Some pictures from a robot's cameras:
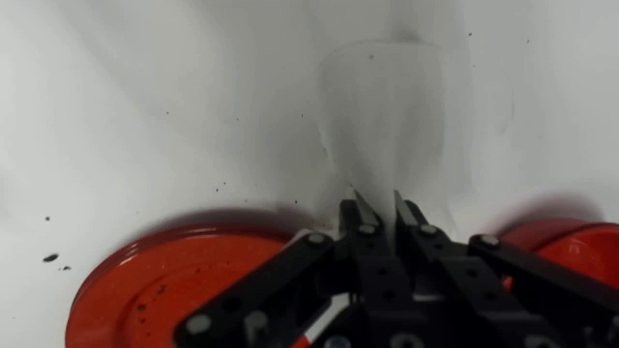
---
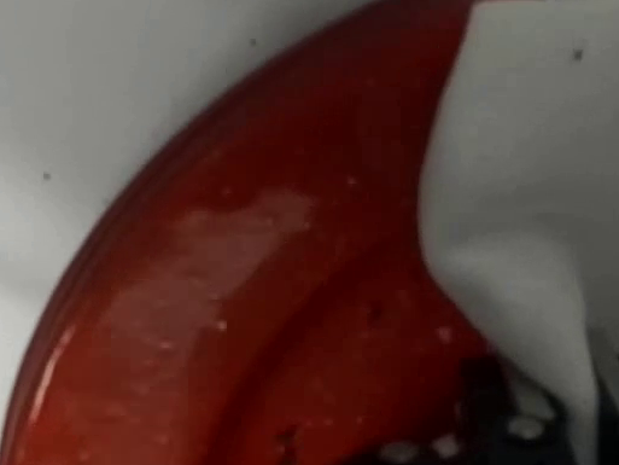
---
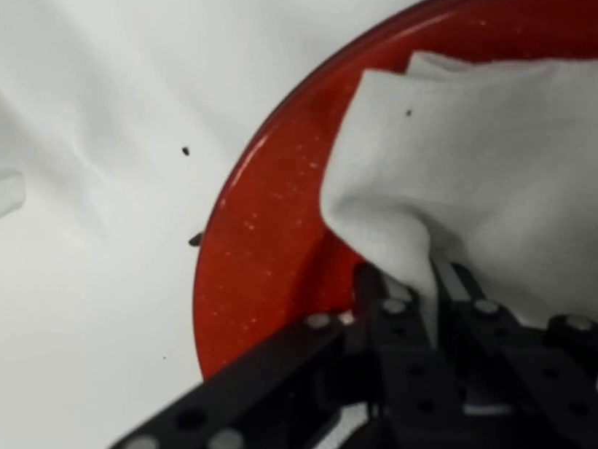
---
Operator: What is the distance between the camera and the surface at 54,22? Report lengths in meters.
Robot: approx. 0.203 m
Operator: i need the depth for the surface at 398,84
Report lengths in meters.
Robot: approx. 0.143 m
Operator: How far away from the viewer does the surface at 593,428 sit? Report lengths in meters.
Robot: approx. 0.082 m
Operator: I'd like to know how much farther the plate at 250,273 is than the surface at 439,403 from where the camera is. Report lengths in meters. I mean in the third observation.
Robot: approx. 0.091 m
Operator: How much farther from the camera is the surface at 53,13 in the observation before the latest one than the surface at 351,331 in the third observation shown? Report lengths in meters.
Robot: 0.041 m
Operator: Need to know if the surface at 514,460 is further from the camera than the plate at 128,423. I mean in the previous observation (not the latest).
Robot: no
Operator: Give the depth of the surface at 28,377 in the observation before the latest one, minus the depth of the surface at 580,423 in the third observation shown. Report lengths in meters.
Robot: 0.079 m
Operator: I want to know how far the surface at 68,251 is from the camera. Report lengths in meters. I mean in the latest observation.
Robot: approx. 0.258 m
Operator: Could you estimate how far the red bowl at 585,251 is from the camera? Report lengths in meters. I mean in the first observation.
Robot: approx. 0.334 m
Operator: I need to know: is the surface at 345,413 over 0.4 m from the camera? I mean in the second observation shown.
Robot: no
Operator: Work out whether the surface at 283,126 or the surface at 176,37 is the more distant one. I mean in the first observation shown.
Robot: the surface at 283,126
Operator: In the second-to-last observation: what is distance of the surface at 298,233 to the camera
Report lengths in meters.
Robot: approx. 0.158 m
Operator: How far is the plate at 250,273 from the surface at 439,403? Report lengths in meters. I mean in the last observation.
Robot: approx. 0.100 m
